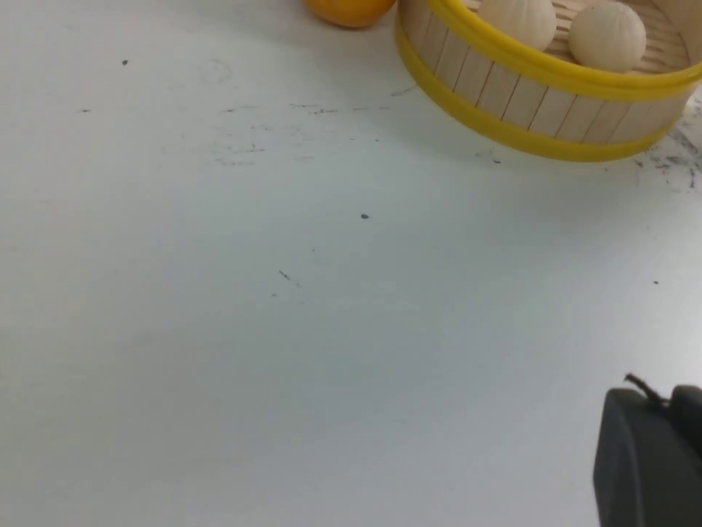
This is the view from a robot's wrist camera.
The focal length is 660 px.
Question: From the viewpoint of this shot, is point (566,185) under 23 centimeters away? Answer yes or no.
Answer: no

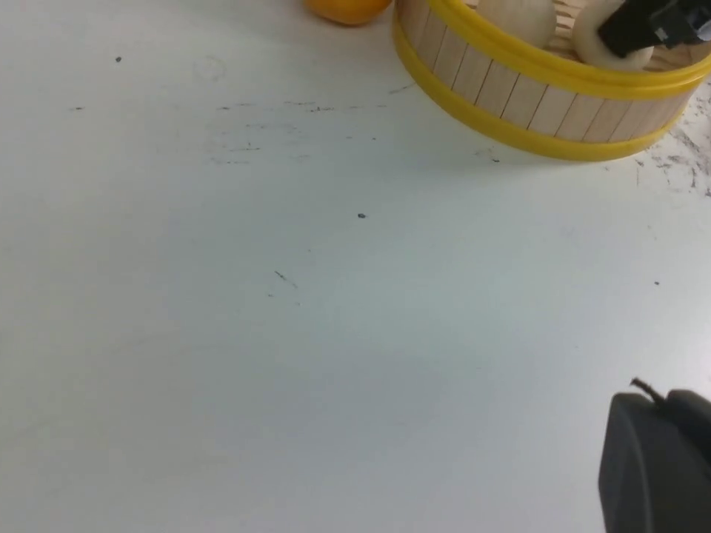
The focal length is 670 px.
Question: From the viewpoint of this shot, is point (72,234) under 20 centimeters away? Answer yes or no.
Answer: no

